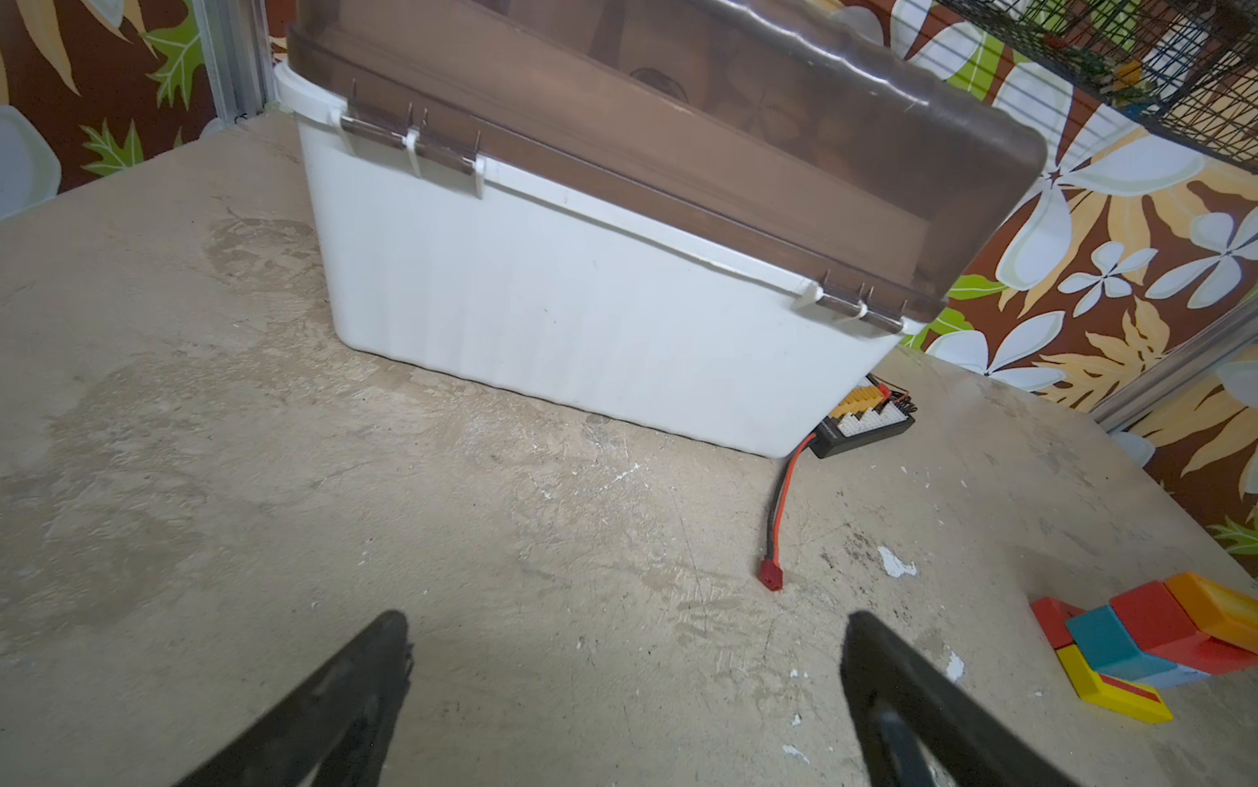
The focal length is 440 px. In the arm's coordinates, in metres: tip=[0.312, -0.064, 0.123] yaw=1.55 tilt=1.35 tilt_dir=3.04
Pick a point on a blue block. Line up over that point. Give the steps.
Blue block: at (1111, 651)
Spot straight below the gripper: (515, 773)
Gap right in the image ~ 0.358 m
Gap up in the image ~ 0.069 m
Image right, in the arm's axes = (cos(yaw), sin(yaw)) = (cos(1.55), sin(1.55)) = (0.021, 1.000)
Image up, in the arm's axes = (-sin(yaw), cos(yaw)) = (-1.000, 0.021)
Move = gap right * image right + gap up * image up = 0.358 * (0.021, 1.000) + 0.069 * (-1.000, 0.021) = (-0.061, 0.359) m
Goal = tip + move = (0.312, -0.064) + (-0.061, 0.359) = (0.251, 0.295) m
Distance to move = sqrt((-0.061)**2 + 0.359**2) = 0.364 m
Already lined up (within 0.02 m)? 0.364 >= 0.02, so no
